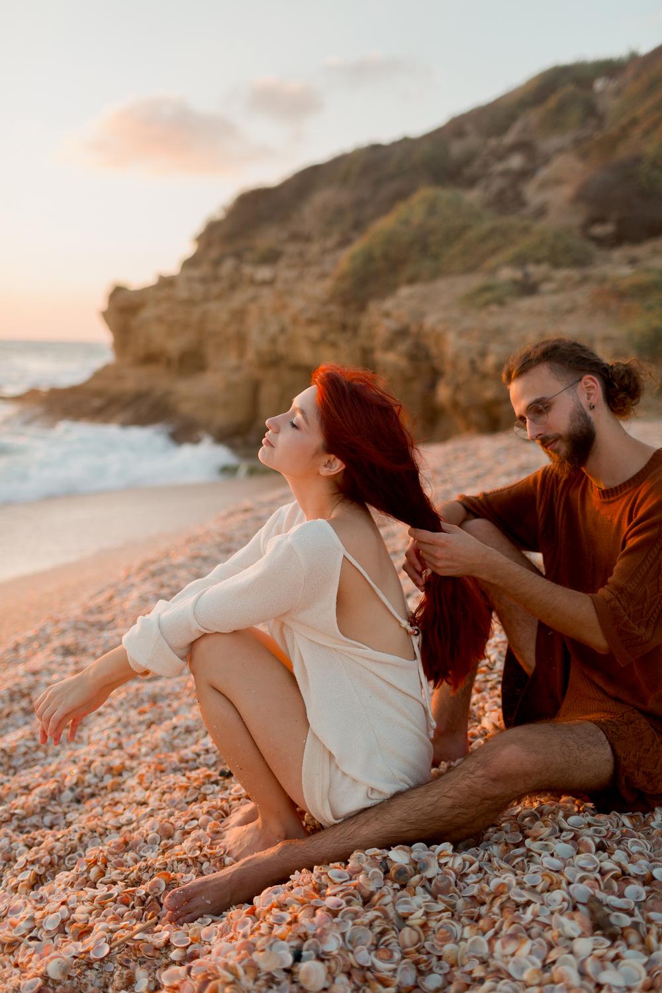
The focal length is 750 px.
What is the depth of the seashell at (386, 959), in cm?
184.7
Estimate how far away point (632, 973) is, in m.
1.725
